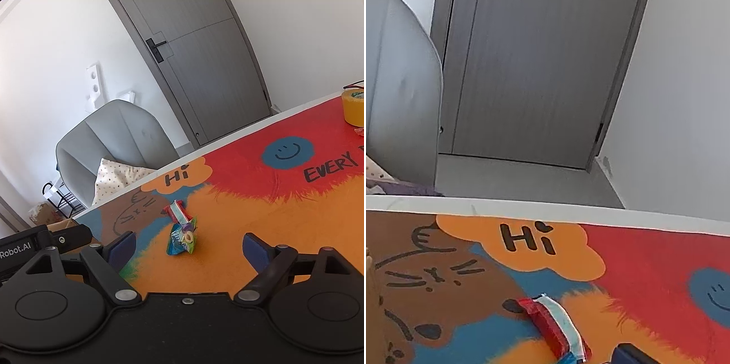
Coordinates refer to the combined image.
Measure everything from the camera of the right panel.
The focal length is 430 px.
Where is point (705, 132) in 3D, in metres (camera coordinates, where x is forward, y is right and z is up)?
(1.336, 0.520, 0.175)

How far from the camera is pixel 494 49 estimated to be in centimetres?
171.8

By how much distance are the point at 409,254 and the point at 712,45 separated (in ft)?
4.240

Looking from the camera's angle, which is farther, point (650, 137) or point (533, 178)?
point (533, 178)

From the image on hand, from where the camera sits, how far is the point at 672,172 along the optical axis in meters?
1.498

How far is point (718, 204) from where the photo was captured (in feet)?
4.056

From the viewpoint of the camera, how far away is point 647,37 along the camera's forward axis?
172.0 centimetres

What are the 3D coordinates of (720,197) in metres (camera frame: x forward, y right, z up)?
(1.236, 0.531, -0.034)

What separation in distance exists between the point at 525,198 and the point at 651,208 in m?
0.530

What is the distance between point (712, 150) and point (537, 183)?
0.860 m

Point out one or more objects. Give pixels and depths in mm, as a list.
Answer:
- red-and-white wrapped bar (554, 325): 299 mm
- colourful cartoon mat (660, 276): 411 mm

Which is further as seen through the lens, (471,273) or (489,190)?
(489,190)

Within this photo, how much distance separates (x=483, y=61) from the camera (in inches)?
68.28

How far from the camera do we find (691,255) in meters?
0.461

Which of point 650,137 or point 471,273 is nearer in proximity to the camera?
point 471,273

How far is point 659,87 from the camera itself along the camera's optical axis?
5.315ft

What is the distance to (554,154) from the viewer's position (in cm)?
206.1

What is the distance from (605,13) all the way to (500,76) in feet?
1.755
